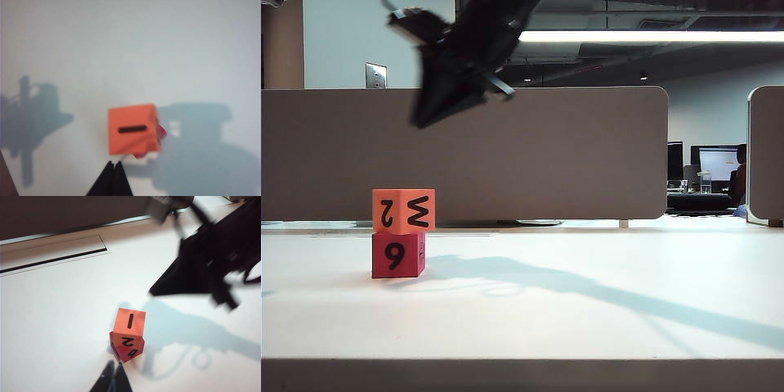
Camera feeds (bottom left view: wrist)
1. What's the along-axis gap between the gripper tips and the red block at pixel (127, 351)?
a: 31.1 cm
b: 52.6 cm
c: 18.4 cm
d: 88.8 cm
c
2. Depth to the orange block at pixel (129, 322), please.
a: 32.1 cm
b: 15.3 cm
a
